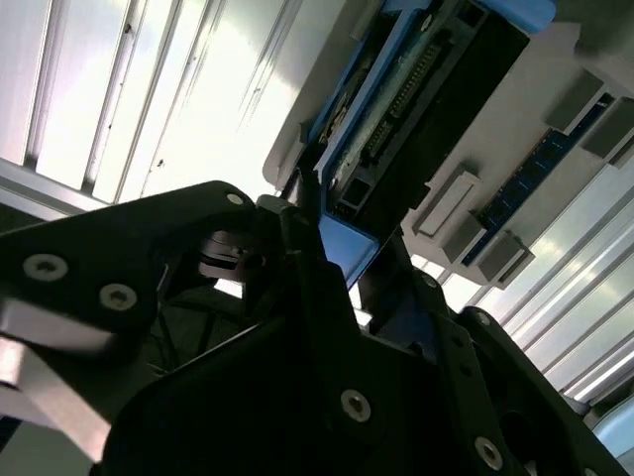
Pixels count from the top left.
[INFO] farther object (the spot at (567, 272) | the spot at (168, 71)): The spot at (567, 272)
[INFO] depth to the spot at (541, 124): 25.8 centimetres
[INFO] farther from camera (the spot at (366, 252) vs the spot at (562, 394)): The spot at (562, 394)
